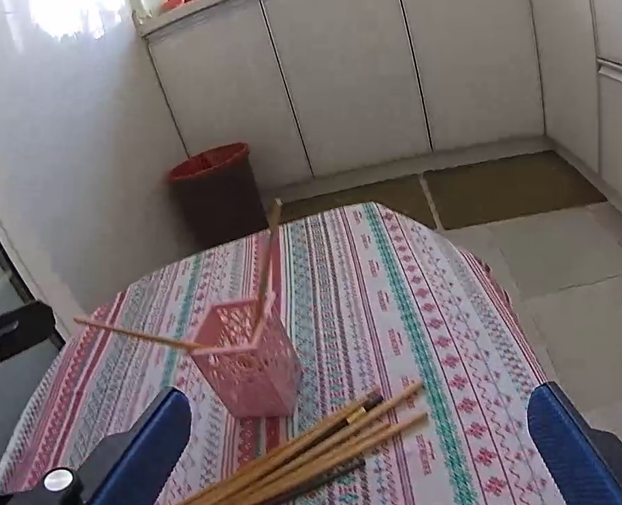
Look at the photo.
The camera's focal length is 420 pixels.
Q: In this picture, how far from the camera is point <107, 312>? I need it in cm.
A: Roughly 69.3 cm from the viewpoint.
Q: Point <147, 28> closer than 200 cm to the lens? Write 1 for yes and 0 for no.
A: 1
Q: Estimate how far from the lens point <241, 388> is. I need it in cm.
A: Somewhere near 38.2 cm.
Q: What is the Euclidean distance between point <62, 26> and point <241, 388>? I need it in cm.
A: I get 98.0 cm.
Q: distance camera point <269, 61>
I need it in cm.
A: Approximately 121.1 cm.
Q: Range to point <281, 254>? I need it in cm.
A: Somewhere near 65.8 cm.
